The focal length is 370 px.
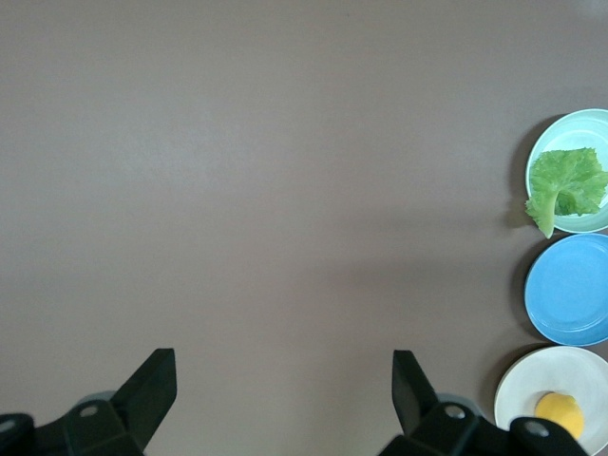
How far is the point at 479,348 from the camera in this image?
2.161 feet

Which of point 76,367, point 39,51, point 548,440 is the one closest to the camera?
point 548,440

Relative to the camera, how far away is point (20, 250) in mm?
624

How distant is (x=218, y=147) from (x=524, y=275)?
1.873ft

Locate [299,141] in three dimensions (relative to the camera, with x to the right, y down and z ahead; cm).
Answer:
(-1.2, -14.9, 60.4)

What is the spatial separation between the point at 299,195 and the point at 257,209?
0.243 feet

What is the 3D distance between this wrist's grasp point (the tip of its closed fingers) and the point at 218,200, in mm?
485

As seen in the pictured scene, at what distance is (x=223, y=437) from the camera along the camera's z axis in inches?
26.72

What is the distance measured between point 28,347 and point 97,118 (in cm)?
42.2

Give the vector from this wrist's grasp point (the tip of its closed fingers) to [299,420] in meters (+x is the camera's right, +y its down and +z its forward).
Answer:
(-0.003, 0.285, 0.511)

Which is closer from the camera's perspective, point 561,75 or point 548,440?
point 548,440

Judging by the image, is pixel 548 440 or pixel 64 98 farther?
pixel 64 98

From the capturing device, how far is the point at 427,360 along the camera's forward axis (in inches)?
26.02

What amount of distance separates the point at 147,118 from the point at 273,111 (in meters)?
0.20

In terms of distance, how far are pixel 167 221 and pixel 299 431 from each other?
0.45 meters

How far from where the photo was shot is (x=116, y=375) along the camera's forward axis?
2.160 ft

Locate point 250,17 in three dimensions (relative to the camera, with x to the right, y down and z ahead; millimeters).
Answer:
(-89, -338, 576)

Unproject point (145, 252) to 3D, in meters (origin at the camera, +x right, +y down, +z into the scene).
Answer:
(-0.275, 0.034, 0.627)

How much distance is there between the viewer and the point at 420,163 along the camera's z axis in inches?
24.06

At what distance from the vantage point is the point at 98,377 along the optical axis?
2.160 ft

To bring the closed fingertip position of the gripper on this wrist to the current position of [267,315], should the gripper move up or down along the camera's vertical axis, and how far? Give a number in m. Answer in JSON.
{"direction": "down", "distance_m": 0.085}

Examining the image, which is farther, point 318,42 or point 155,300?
point 155,300

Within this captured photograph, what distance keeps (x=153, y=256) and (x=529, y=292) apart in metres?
0.65

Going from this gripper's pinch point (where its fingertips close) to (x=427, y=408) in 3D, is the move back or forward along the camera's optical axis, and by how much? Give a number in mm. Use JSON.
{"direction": "back", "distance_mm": 51}

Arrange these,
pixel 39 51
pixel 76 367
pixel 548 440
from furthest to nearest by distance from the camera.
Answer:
1. pixel 76 367
2. pixel 39 51
3. pixel 548 440

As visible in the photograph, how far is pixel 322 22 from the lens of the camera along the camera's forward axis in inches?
22.78

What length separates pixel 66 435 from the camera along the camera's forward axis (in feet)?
0.32
